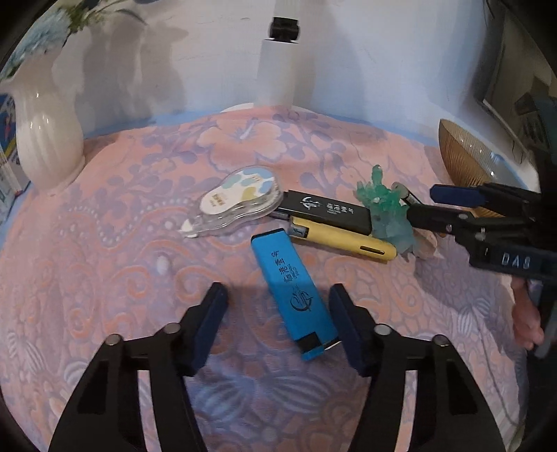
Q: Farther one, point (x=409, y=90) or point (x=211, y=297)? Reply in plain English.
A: Farther: point (x=409, y=90)
